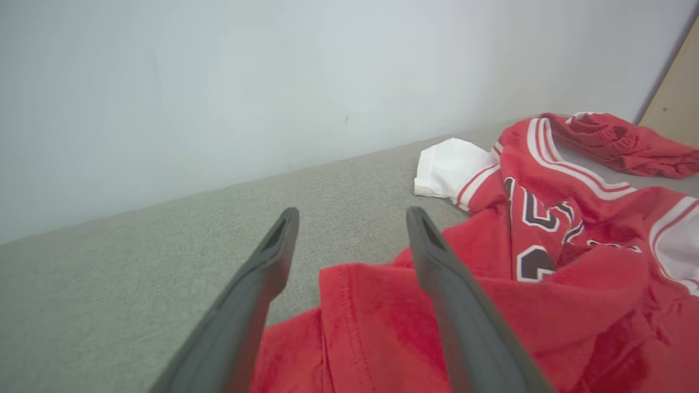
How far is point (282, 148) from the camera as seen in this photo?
0.476 m

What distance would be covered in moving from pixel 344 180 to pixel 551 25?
0.661m

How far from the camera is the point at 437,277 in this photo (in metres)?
0.079

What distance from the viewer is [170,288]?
0.195 meters

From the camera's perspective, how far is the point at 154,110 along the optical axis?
14.45 inches

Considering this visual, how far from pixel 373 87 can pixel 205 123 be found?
0.296 m

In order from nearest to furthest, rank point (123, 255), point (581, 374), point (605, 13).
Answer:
point (581, 374) < point (123, 255) < point (605, 13)

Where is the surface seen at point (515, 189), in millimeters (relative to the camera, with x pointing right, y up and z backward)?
(135, 15, -212)

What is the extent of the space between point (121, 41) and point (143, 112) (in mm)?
90

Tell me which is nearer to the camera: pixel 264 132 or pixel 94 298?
pixel 94 298

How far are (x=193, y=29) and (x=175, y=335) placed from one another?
379 millimetres

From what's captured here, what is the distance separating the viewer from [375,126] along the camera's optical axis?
533 millimetres

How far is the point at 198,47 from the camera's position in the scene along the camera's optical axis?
1.156 feet

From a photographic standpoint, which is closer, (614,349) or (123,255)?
(614,349)

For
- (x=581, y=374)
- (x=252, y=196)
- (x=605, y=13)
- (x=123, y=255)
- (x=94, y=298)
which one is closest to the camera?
(x=581, y=374)

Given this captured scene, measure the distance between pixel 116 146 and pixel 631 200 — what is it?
0.617 metres

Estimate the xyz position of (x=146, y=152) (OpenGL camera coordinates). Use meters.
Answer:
(-0.310, 0.084, -0.389)

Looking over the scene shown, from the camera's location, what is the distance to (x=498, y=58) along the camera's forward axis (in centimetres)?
56.7

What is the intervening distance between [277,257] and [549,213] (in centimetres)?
20.1

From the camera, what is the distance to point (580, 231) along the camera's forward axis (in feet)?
0.693

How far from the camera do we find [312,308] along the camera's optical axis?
0.180m

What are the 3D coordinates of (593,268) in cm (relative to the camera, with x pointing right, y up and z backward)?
(14.8, -3.7, -15.3)

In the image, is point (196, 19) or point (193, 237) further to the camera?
point (196, 19)
